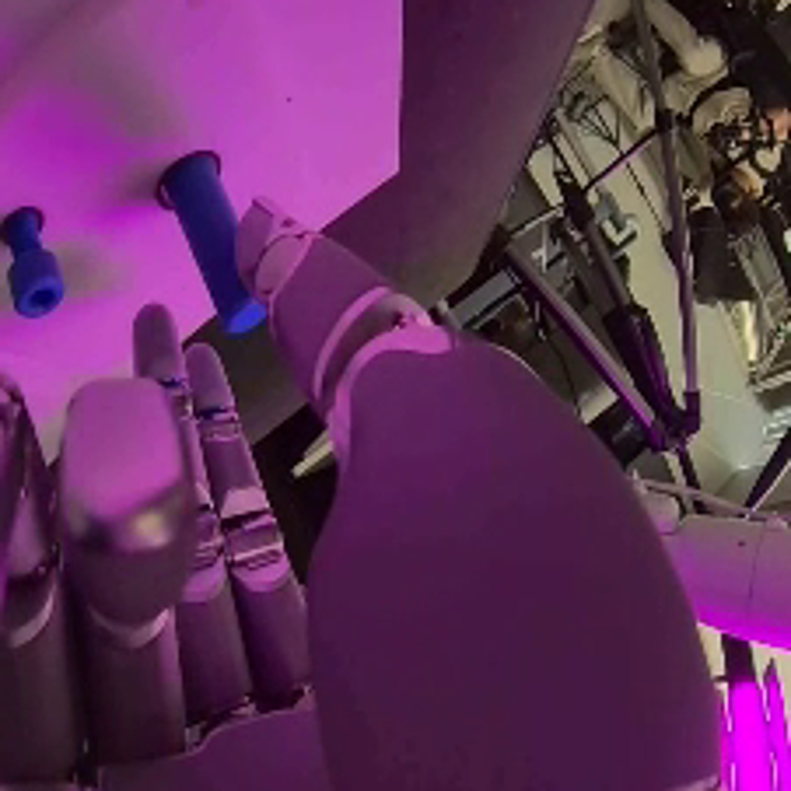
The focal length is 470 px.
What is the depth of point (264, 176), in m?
0.162
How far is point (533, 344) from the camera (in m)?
1.460
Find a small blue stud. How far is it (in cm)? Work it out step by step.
Position in the image: (33, 260)
Edge pixels: (24, 207), (40, 318)
Apparent span = √((40 - 24)² + (318 - 207)²) = 112 px
Actual span ≈ 2.4 cm
Depth = focal length × actual span / apparent span = 470 × 2.4 / 112 = 10.1 cm
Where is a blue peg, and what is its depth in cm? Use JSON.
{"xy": [208, 229], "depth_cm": 12.1}
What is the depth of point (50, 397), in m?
0.189
